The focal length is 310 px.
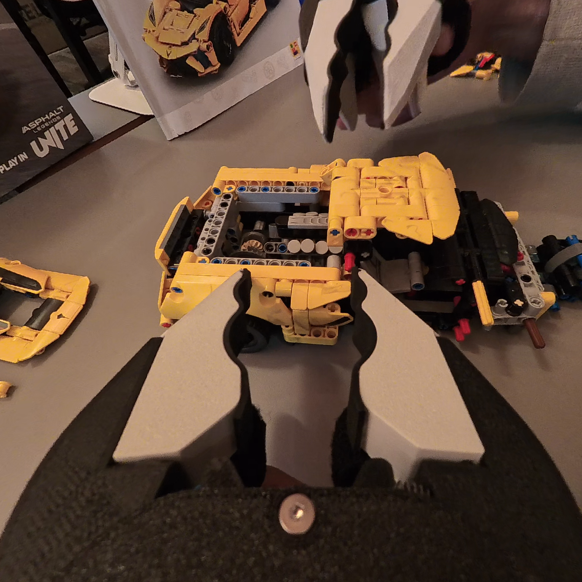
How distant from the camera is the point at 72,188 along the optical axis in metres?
0.33

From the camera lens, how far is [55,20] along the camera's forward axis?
5.233 ft

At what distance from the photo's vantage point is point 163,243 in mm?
188

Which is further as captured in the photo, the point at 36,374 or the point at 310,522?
the point at 36,374

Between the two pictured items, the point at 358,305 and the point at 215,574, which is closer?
the point at 215,574

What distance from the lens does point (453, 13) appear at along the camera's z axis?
7.22 inches

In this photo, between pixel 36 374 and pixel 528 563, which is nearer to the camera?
pixel 528 563

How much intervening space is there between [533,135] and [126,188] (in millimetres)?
395

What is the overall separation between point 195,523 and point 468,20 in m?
0.28

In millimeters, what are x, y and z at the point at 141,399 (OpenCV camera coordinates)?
(-35, 26, 74)

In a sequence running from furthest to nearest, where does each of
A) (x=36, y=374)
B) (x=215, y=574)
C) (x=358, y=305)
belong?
(x=36, y=374) → (x=358, y=305) → (x=215, y=574)

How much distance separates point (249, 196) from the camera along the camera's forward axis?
205 millimetres

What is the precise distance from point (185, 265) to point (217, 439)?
116mm

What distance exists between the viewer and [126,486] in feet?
0.19

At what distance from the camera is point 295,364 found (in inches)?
7.10

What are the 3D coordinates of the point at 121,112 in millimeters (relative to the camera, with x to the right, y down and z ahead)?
(-222, -235, 424)

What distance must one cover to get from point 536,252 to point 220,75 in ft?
1.23

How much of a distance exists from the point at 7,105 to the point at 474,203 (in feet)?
1.36

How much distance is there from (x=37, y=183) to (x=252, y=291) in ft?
1.07

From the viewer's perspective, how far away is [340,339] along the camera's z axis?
0.19 m

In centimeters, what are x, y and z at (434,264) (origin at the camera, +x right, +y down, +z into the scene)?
(7.6, -1.4, 16.0)

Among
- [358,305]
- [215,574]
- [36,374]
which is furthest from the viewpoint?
[36,374]

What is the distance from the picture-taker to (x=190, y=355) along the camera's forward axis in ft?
0.28
